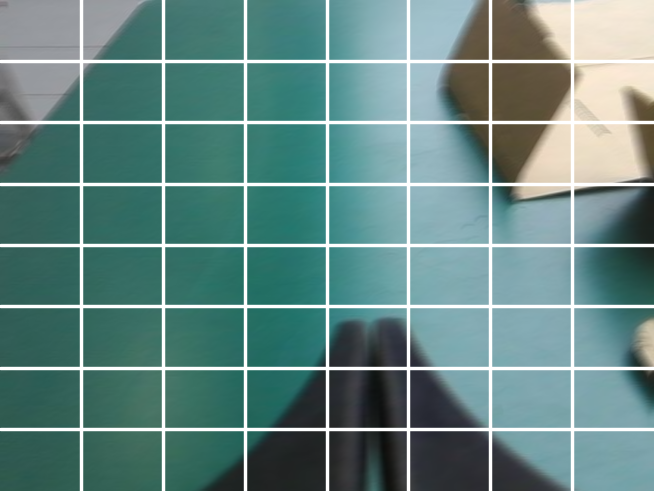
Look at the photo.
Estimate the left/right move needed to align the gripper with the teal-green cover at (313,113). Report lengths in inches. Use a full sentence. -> The lateral move that lines the hand up with the teal-green cover at (313,113) is 1.8 inches to the left.
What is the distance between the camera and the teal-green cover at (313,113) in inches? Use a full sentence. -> The image puts the teal-green cover at (313,113) at a depth of 20.4 inches.
